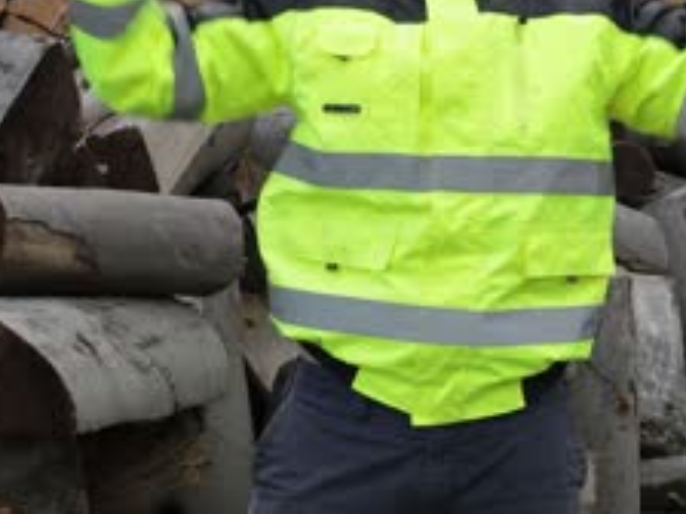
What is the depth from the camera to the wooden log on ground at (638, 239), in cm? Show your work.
Edges: (641, 211), (641, 273)
Actual size parallel to the image plane: about 19.6 cm
Apparent size = 273 - 211 = 62 px
Focal length: about 1660 px
Depth = focal length * actual size / apparent size = 1660 * 19.6 / 62 = 524.8 cm
